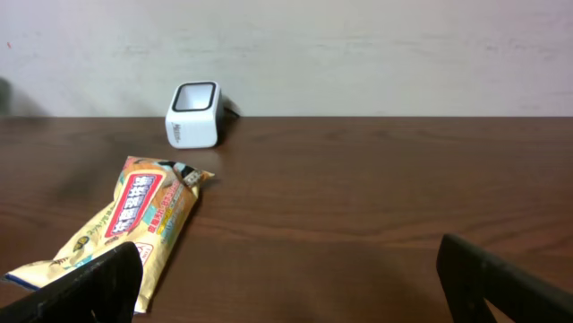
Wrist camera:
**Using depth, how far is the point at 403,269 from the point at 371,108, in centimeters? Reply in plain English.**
Between the point at 403,269 and the point at 371,108, the distance is 38 centimeters.

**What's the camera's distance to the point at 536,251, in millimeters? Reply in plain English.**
The point at 536,251 lies at roughly 288 millimeters from the camera.

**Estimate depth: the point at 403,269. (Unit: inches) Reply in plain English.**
The distance between the lens and the point at 403,269 is 11 inches.

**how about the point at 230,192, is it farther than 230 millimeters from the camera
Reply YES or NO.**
YES.

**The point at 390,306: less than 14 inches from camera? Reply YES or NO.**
YES.

